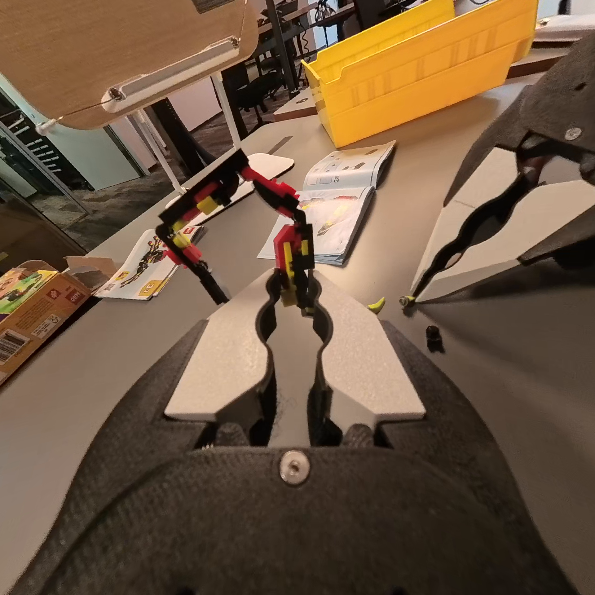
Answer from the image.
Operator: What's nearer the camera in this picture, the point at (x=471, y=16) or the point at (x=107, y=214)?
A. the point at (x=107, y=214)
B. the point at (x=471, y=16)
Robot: B
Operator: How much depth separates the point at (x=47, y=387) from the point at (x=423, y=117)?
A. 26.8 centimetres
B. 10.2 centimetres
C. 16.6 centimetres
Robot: C
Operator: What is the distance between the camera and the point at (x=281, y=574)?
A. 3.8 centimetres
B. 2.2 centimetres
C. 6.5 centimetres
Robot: A
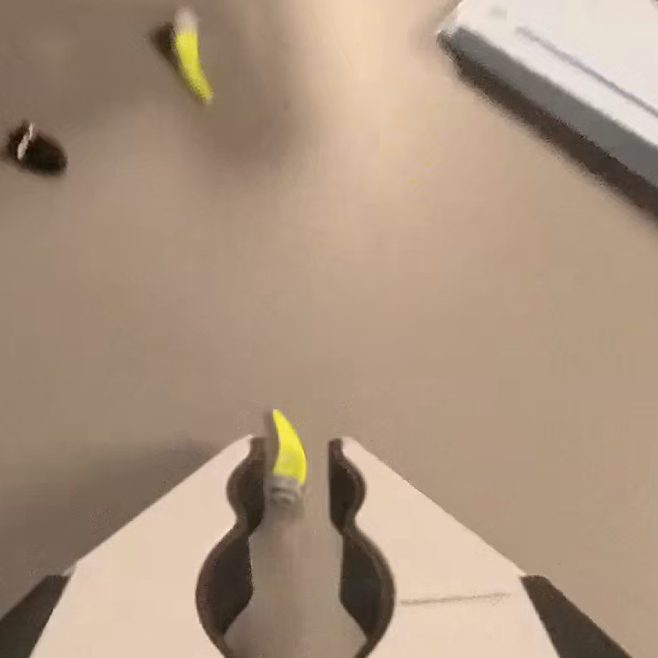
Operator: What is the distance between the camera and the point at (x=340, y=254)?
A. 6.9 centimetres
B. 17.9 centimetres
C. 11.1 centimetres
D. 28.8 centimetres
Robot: B
